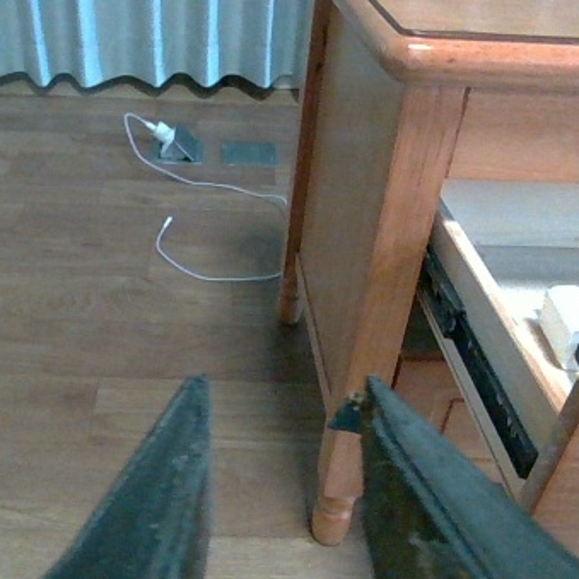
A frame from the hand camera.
the charger located at (566, 323) depth value ... 44.0 cm
left or right the charger located at (566, 323) ... Right
